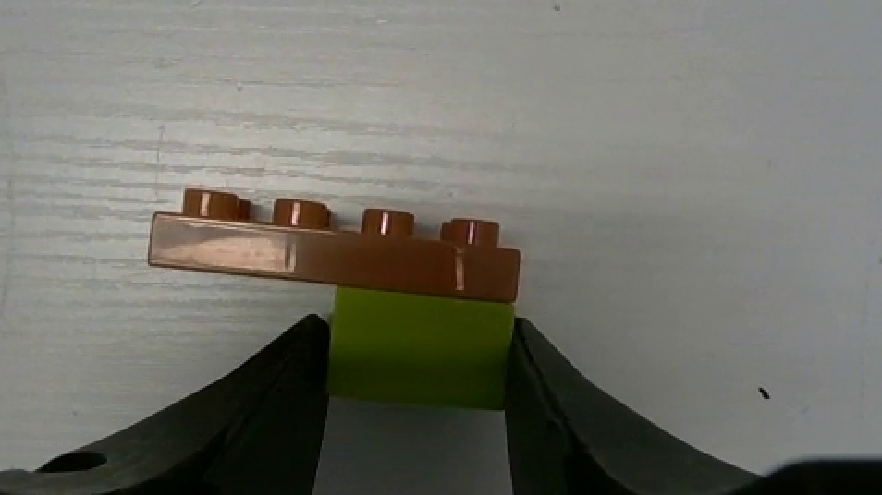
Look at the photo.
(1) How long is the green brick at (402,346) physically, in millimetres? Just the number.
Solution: 31
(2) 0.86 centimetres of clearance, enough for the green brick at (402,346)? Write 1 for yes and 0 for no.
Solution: 0
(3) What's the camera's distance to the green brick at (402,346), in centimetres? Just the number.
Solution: 12.7
